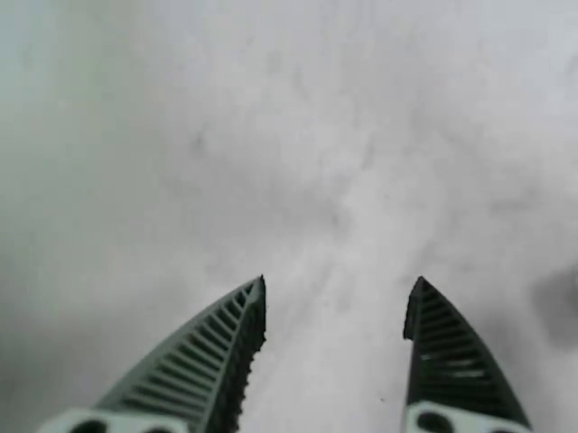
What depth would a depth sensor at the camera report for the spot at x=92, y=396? 163 millimetres
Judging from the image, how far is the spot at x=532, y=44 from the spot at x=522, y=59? 7 millimetres
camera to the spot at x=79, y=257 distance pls 163 millimetres
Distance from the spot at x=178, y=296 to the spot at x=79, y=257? 42 millimetres
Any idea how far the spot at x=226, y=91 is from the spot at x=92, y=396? 132 millimetres
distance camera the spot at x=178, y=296 160 millimetres
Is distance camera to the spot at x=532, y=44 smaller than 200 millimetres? yep
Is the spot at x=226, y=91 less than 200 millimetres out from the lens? yep
